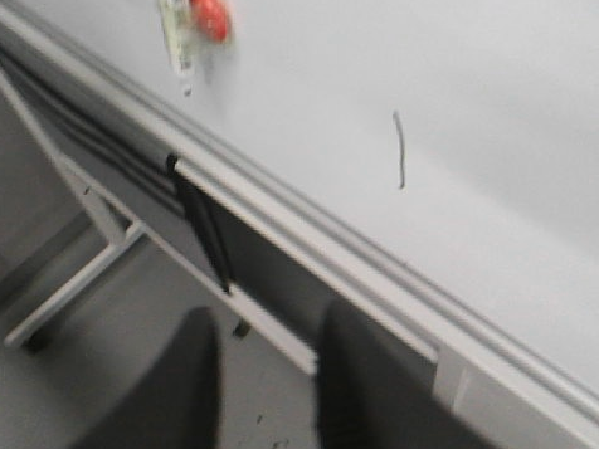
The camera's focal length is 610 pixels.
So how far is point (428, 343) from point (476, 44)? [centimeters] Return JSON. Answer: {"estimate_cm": 28.6}
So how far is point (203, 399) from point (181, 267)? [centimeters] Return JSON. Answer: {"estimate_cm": 133.0}
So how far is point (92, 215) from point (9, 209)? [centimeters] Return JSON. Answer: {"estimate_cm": 15.5}
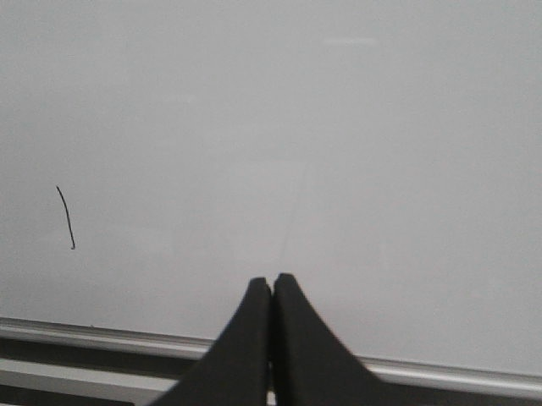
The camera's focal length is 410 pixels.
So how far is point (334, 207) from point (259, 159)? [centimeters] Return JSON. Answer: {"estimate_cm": 6.2}
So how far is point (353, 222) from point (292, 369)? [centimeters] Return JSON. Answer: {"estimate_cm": 22.6}
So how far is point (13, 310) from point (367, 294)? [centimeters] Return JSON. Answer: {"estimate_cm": 30.6}
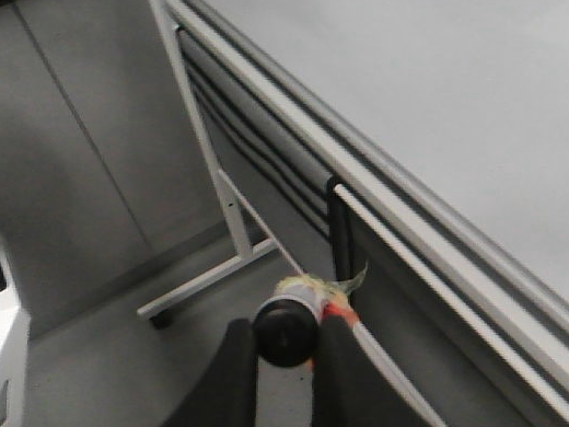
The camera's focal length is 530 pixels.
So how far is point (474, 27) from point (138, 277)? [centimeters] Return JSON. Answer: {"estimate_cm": 121.0}
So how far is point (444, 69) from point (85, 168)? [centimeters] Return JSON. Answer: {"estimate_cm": 89.1}
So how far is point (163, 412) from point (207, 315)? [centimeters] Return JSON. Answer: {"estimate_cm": 24.6}
